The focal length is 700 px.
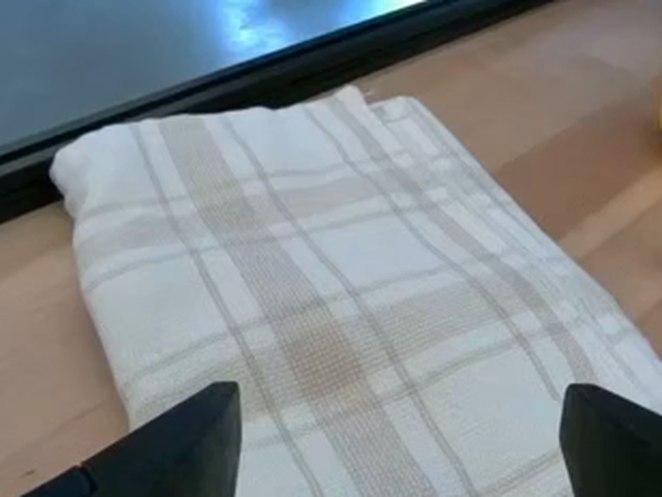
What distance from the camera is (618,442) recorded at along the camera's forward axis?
8.6 centimetres

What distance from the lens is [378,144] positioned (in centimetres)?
30.3

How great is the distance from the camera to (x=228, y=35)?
7.457 ft

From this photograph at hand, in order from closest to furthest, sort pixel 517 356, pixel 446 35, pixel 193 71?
pixel 517 356 → pixel 446 35 → pixel 193 71

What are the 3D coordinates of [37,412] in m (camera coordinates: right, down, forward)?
(-0.092, 0.051, 0.214)

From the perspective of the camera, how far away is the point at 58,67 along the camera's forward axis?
2056mm

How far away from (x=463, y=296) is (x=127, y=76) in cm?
198.0

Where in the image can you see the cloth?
(348, 356)

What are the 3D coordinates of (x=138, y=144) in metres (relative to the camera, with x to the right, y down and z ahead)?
(-0.080, -0.043, 0.290)

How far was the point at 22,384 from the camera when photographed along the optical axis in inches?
8.72

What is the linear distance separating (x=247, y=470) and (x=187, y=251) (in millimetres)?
90

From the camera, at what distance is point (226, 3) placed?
8.114 feet

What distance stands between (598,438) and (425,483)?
0.106m

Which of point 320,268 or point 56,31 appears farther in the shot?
point 56,31

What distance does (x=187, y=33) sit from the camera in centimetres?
227.3

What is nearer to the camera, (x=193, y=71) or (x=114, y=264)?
(x=114, y=264)

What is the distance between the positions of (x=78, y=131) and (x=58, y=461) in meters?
0.151

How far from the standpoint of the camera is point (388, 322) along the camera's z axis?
8.93 inches
